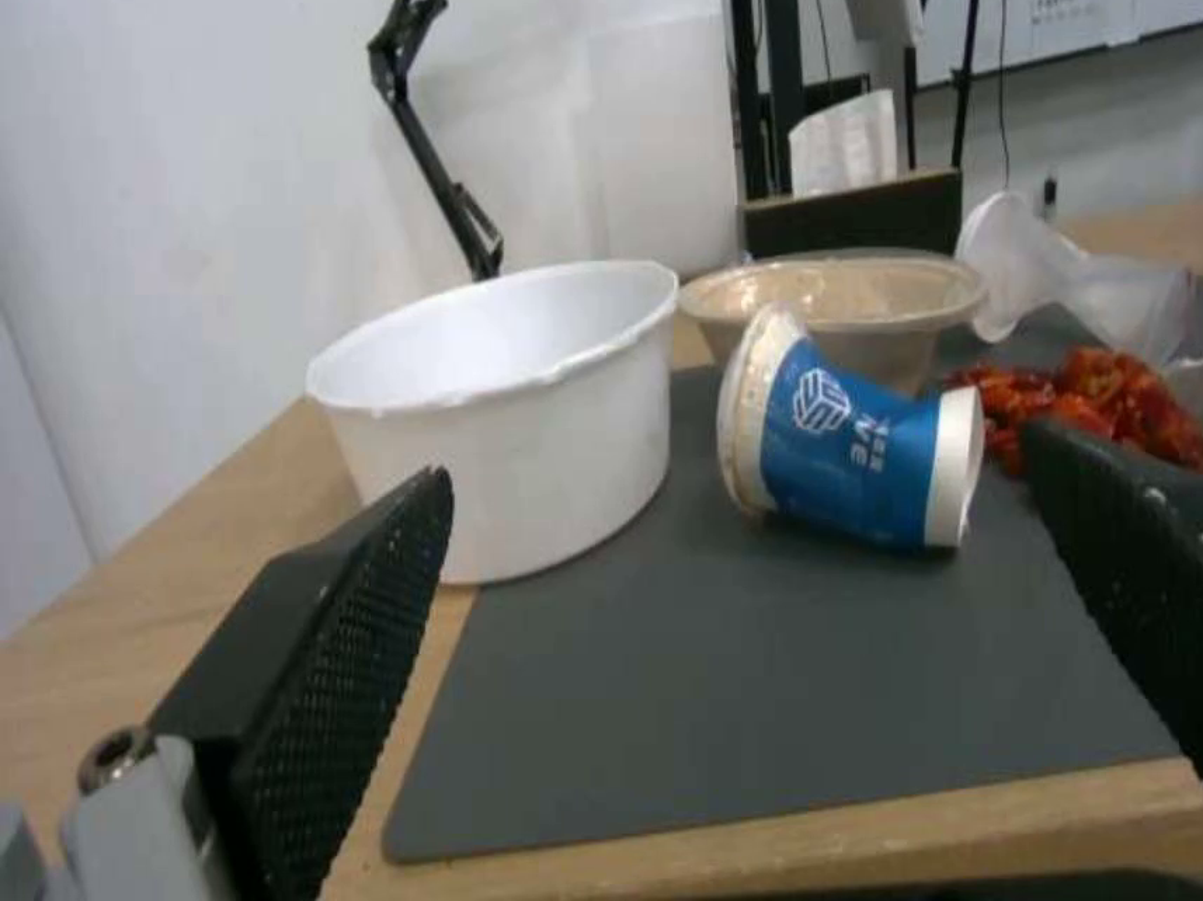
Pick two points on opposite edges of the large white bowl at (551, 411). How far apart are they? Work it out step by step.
True size ~ 17.8 cm
Edges: (354, 477), (667, 373)
Size in the image = sqrt((667 - 354)**2 + (477 - 373)**2) = 330 px
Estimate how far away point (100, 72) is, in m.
0.80
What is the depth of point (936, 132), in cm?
270.2
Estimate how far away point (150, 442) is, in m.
0.94
